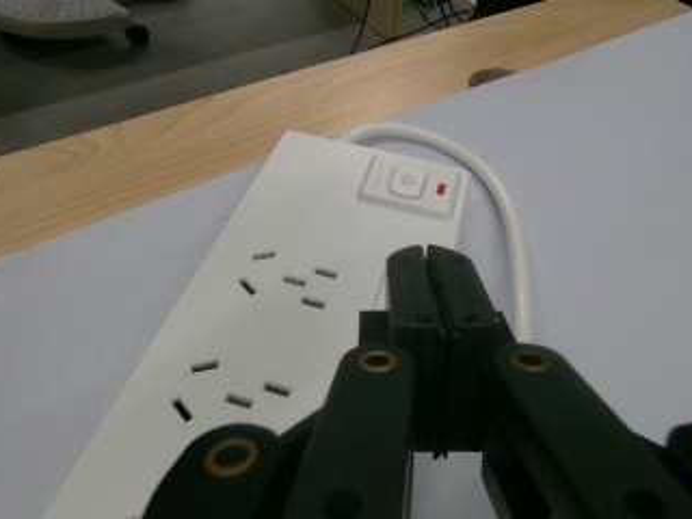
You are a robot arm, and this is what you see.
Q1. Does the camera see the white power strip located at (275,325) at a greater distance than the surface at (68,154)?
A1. no

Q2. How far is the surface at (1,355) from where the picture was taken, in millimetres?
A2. ~175 mm

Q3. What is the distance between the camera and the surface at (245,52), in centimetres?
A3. ~150.7 cm

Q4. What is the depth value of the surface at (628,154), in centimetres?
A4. ~24.5 cm

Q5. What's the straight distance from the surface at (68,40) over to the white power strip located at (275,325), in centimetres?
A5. ~177.1 cm

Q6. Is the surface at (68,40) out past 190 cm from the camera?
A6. no

